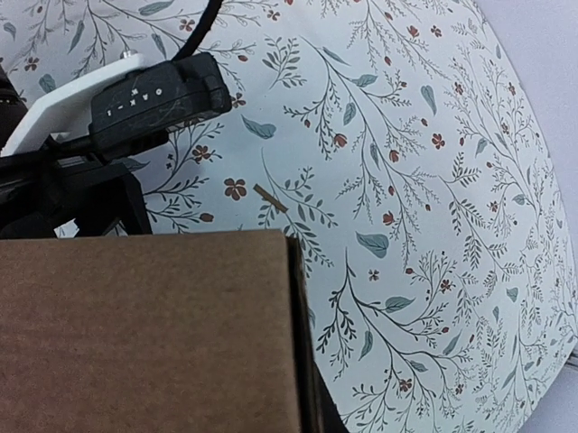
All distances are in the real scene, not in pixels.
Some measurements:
Q1. How far do you reckon point (538, 234) is from point (253, 29)?
A1. 42.6 centimeters

Q2. How much distance separates the camera from point (424, 345)?
A2. 26.4 centimeters

Q3. Depth-wise, which is further back, point (253, 29) or point (67, 243)?
A3. Point (253, 29)

Q4. Give me the depth of point (361, 51).
A4. 25.5 centimeters

